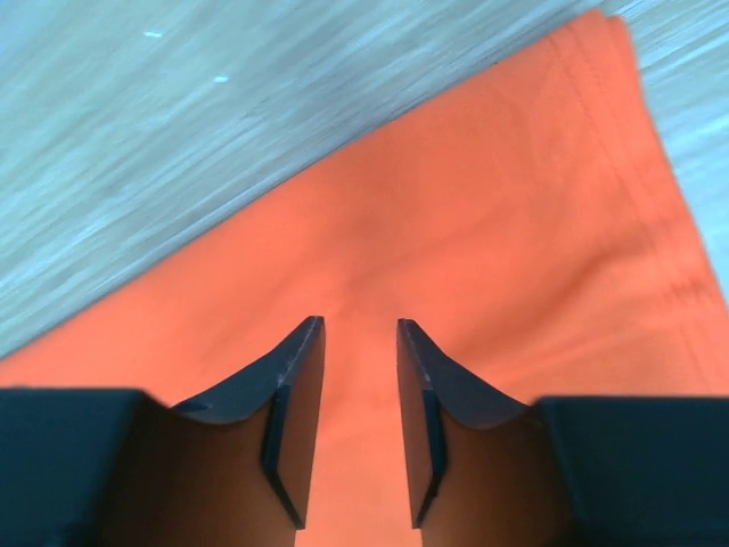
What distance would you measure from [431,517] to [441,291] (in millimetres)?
125

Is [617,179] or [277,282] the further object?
[277,282]

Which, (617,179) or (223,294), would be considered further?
(223,294)

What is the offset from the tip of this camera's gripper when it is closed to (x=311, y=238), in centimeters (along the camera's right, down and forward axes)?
(-2.2, -3.4, 5.4)

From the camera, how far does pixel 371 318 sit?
208 millimetres

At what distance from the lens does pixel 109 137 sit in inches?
8.32

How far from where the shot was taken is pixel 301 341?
117 millimetres

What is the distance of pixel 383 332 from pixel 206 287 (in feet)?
0.297

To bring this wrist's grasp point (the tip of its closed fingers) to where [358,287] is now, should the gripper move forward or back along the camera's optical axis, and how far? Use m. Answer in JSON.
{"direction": "forward", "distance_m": 0.056}

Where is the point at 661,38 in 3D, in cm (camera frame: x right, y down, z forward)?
(10.4, -8.3, 15.6)

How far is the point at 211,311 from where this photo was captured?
0.225 m

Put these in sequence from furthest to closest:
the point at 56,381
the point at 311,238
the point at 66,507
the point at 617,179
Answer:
the point at 56,381, the point at 311,238, the point at 617,179, the point at 66,507

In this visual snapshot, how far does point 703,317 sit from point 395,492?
0.164m

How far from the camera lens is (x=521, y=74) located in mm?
169

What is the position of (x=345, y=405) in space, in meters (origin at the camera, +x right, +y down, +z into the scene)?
(-0.010, 0.066, 0.223)

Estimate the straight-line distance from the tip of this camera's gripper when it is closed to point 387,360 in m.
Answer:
0.068

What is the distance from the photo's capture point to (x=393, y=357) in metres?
0.211

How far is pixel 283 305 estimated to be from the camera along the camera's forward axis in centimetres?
21.5

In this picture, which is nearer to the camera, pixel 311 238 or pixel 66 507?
pixel 66 507

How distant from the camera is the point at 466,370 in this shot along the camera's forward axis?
0.097 metres

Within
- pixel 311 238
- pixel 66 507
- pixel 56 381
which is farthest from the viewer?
pixel 56 381

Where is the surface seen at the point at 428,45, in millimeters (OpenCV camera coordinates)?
(25, -89, 173)

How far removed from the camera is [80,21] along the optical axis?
0.199 m

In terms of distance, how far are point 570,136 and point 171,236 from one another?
0.185m

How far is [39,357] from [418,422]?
0.261 m

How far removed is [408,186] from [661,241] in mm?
102

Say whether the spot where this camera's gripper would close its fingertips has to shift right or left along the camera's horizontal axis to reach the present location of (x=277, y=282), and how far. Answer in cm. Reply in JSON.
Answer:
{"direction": "left", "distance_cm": 4.0}
